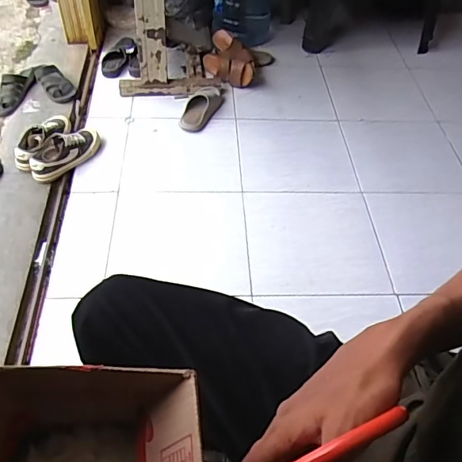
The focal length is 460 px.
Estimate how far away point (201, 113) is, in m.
1.690
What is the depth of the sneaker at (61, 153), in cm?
151.3
